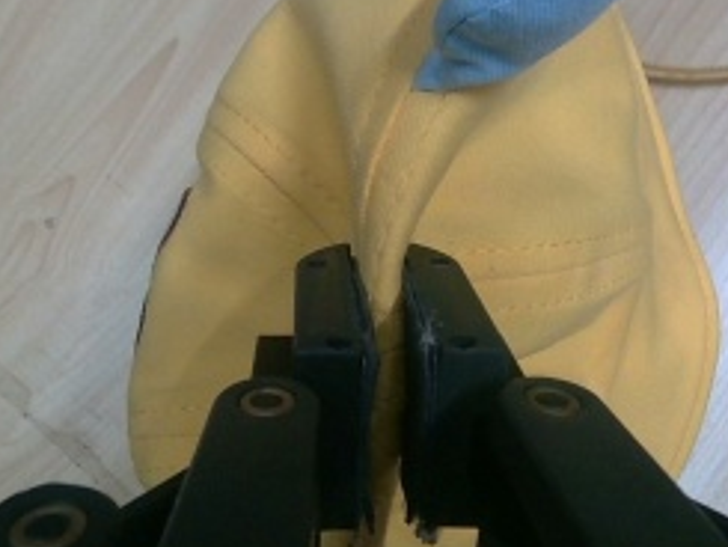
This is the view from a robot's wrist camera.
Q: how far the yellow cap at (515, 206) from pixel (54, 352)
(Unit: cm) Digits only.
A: 20
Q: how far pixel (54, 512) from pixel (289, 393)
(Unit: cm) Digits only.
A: 3
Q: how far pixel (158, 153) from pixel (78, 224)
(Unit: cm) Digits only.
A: 4
